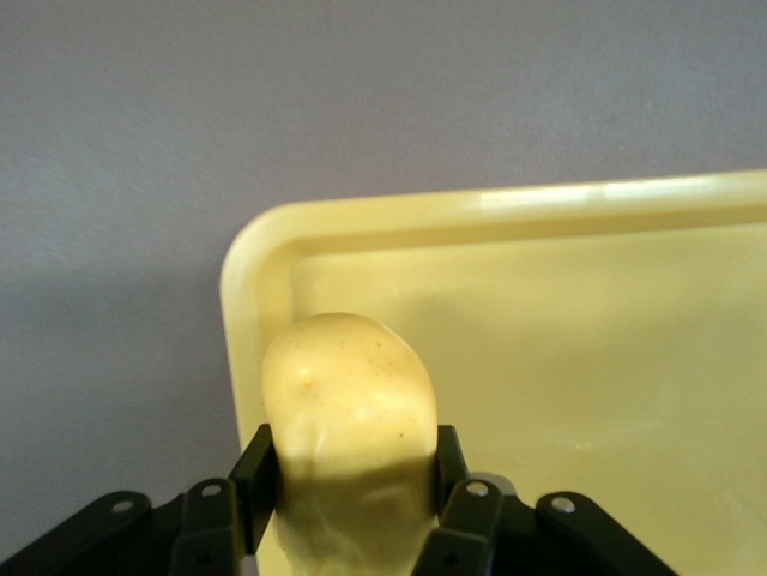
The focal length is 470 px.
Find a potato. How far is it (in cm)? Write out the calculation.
Pixel: (350, 405)
Edge pixels: (276, 450), (435, 439)
Span in the image = √((435 - 276)² + (450 - 439)²) = 159 px
True span ≈ 4.7 cm
Depth = focal length · true span / span in the image = 470 · 4.7 / 159 = 13.9 cm
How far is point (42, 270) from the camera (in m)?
0.228
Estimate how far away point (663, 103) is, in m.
0.221
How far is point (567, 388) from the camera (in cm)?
24.1
